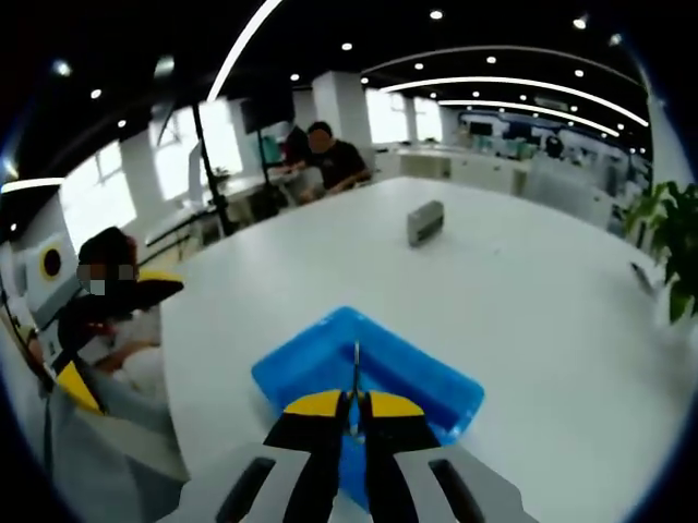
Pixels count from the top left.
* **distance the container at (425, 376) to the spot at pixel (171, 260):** 12.1 feet
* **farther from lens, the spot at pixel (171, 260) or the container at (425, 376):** the spot at pixel (171, 260)
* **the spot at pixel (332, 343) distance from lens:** 0.8 feet
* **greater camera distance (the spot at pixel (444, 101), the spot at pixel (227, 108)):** the spot at pixel (444, 101)
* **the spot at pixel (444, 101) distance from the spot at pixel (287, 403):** 24.0 feet
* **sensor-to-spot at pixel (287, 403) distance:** 0.7 feet
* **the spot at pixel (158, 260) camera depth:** 9.1 feet
